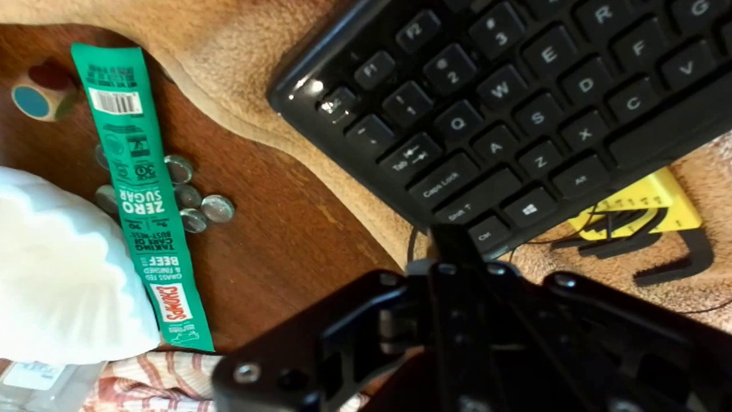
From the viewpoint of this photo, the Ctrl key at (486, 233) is 19.7 cm away.
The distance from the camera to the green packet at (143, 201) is 23.2 cm.
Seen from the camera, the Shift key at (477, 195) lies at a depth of 18.2 cm.
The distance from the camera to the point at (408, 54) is 14.3 cm.
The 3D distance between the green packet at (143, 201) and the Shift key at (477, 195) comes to 17.9 cm.
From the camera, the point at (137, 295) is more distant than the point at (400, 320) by 14.5 cm.
